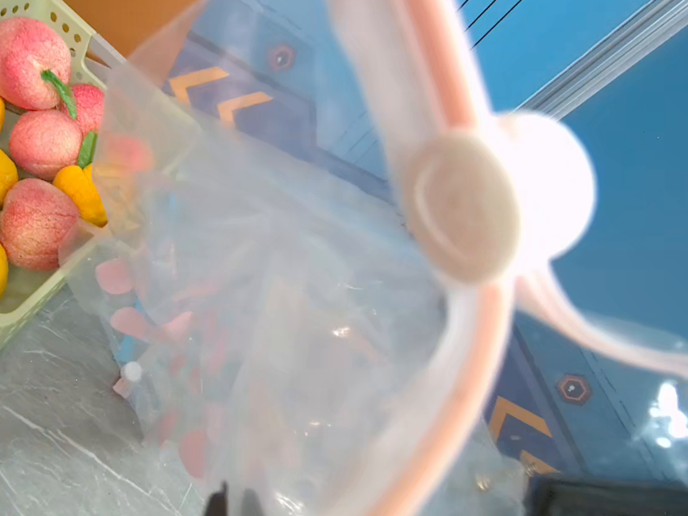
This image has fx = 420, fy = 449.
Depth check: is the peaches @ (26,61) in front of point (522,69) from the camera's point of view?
Yes

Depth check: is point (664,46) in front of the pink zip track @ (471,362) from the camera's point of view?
No

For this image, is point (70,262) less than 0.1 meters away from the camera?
No

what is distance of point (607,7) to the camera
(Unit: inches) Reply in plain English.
Looking through the camera, point (607,7) is about 29.8 inches away.

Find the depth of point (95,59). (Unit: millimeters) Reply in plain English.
The distance from the camera to point (95,59) is 430 millimeters.

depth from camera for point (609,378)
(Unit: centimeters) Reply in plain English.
Point (609,378) lies at roughly 71.8 centimeters from the camera.

